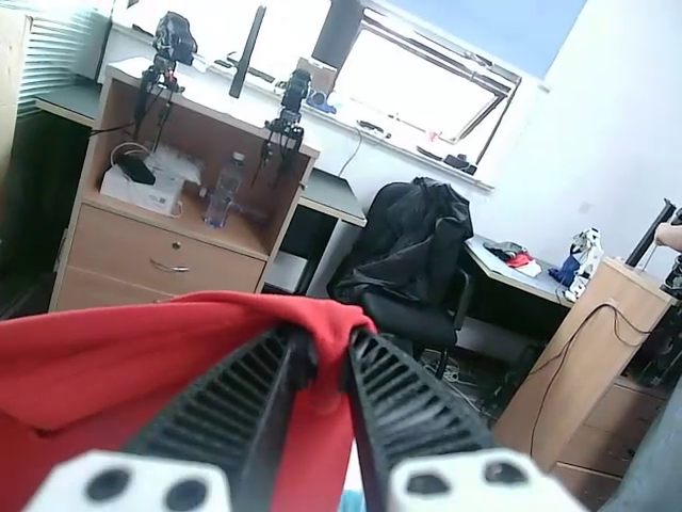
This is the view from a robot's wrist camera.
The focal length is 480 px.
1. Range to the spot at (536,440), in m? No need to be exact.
1.81 m.
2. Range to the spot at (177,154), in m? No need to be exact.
1.62 m.
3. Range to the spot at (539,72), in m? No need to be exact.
2.13 m.
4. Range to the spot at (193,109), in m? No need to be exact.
1.43 m.
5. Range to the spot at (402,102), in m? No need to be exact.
2.19 m.
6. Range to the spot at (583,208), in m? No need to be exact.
2.39 m.
